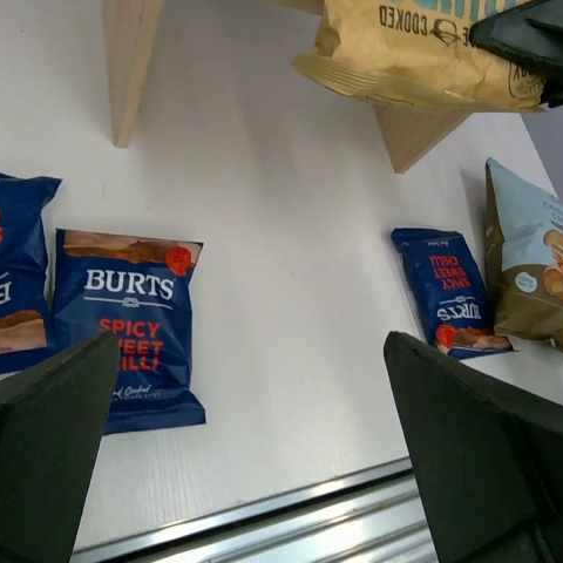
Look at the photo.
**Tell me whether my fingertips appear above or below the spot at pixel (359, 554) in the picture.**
above

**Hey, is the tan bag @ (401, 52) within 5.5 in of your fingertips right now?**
no

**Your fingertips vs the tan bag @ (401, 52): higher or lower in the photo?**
lower

